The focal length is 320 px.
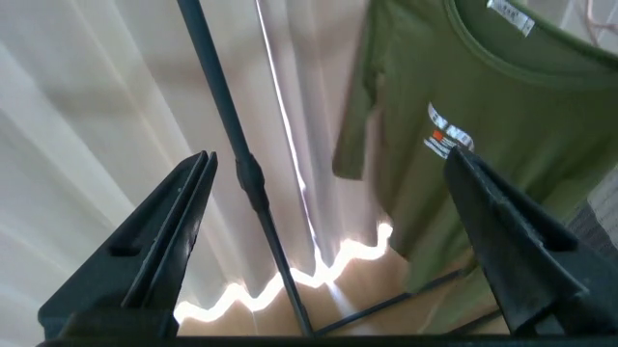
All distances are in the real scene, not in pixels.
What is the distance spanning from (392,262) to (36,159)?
1044mm

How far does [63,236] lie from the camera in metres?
0.74

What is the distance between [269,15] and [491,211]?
55.6 cm

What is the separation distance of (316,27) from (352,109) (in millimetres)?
215

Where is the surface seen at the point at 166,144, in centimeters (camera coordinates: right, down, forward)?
(-30.4, -6.3, 67.6)

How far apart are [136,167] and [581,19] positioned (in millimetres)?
1180

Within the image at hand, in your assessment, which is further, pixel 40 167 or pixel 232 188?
pixel 232 188

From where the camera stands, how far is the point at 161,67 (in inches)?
22.48

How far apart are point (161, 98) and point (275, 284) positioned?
77.6 cm

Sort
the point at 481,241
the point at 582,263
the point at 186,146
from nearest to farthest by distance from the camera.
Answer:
the point at 582,263, the point at 481,241, the point at 186,146

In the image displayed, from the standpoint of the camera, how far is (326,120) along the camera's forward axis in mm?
775

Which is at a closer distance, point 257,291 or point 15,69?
point 15,69

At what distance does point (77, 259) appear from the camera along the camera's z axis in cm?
80.2

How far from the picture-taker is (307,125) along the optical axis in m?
0.76

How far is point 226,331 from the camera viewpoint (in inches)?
41.29

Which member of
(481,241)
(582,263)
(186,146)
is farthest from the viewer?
(186,146)

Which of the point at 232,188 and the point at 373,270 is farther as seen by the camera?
the point at 373,270

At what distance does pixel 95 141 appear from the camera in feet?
2.04

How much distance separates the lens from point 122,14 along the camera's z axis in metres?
0.50

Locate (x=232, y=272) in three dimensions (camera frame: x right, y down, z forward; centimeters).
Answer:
(-25.5, 33.8, 106.6)

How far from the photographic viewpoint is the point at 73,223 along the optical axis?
2.396ft

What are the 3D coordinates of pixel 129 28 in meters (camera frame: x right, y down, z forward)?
(-0.293, -0.240, 0.513)

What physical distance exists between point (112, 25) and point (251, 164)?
32.2cm
